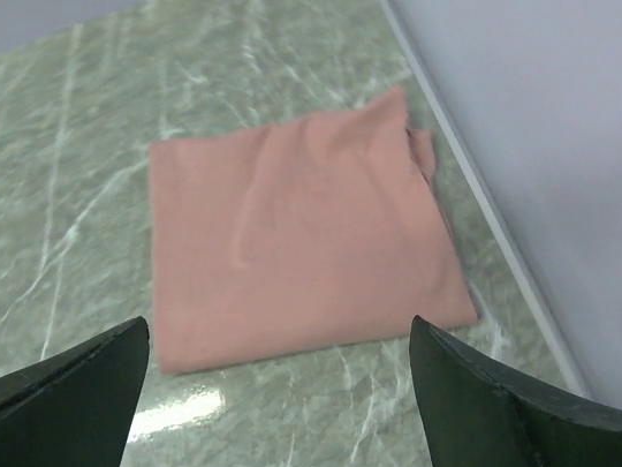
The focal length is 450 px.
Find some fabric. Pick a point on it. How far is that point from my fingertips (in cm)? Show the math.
Where the fingertips would meet: at (275, 330), depth ≈ 14.9 cm
Fabric: at (302, 239), depth ≈ 37.6 cm
Ahead = object depth - fingertip depth = 37.6 - 14.9 = 22.7 cm
Right of the fingertips ≈ 1.4 cm
Down from the fingertips ≈ -4.7 cm
Total distance = sqrt(ahead^2 + right^2 + down^2) = sqrt(22.7^2 + 1.4^2 + (-4.7)^2) = 23.2 cm
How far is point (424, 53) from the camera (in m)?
0.45
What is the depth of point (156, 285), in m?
0.38
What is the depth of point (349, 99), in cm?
44.4
